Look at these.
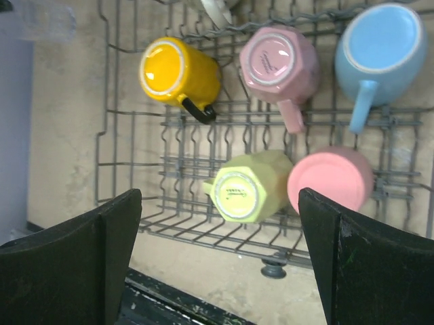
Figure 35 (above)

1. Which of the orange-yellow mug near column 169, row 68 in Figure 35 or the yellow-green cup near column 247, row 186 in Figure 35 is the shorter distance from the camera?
The yellow-green cup.
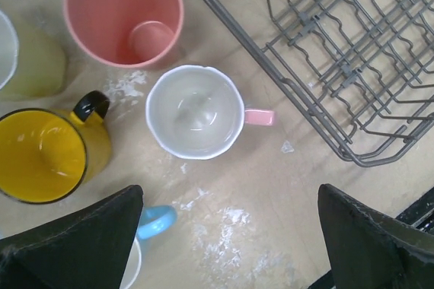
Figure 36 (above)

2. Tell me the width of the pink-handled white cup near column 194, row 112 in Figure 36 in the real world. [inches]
3.3 inches.
